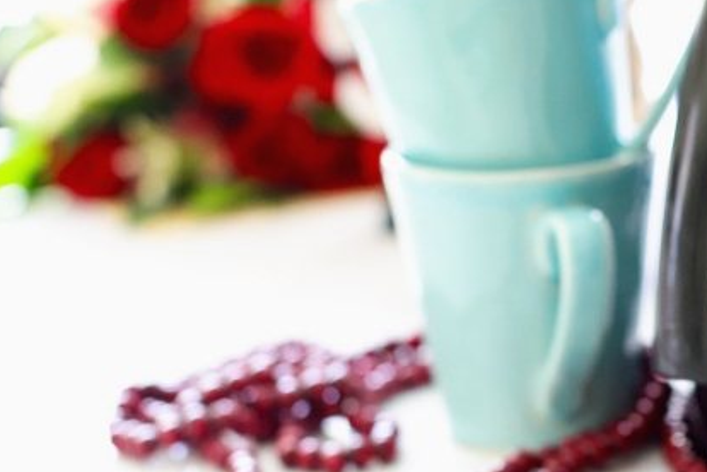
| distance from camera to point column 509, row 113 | 87 cm |
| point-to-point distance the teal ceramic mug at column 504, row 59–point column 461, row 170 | 5 cm |
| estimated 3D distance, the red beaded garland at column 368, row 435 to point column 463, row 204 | 11 cm |
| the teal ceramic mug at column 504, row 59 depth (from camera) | 86 cm |
